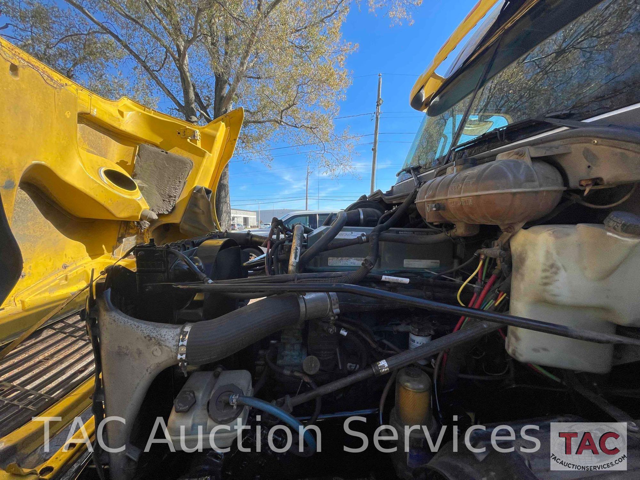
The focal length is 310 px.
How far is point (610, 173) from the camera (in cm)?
62.8
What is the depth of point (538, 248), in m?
0.674
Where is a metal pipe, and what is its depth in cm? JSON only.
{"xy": [295, 248], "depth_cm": 102.1}
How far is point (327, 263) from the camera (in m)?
1.100
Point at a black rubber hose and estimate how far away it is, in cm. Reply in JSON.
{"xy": [399, 360], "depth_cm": 80.4}
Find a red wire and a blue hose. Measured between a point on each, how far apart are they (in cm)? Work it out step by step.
Red wire: at (475, 305), depth ≈ 83.0 cm
Blue hose: at (276, 414), depth ≈ 77.4 cm
Offset in the image plane ≈ 57.7 cm
Depth offset = 83.0 - 77.4 = 5.6 cm
Distance = sqrt(offset in the image plane^2 + depth offset^2) = sqrt(57.7^2 + 5.6^2) = 58.0 cm
